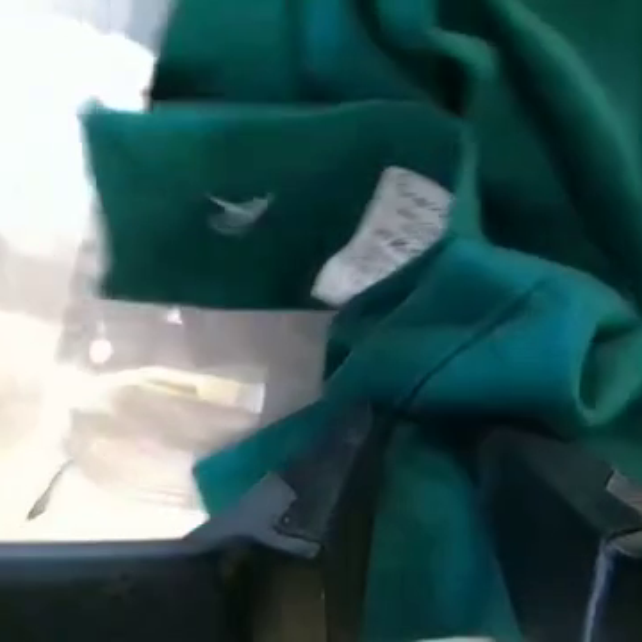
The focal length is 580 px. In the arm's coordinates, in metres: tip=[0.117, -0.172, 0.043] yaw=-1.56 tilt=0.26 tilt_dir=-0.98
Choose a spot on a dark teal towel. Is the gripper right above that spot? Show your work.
Dark teal towel: at (637, 268)
Where the gripper would land: (432, 420)
Gap right in the image ≈ 0.043 m
Gap up in the image ≈ 0.028 m
Image right, in the arm's axes = (cos(yaw), sin(yaw)) = (cos(-1.56), sin(-1.56)) = (0.011, -1.000)
Image up, in the arm's axes = (-sin(yaw), cos(yaw)) = (1.000, 0.011)
Move = gap right × image right + gap up × image up = 0.043 × (0.011, -1.000) + 0.028 × (1.000, 0.011) = (0.028, -0.043) m
New position = tip + move = (0.117, -0.172) + (0.028, -0.043) = (0.145, -0.215) m
Distance to move = √(0.028² + (-0.043)²) = 0.051 m
Lined up (within 0.02 m)? 0.051 ≥ 0.02, so no
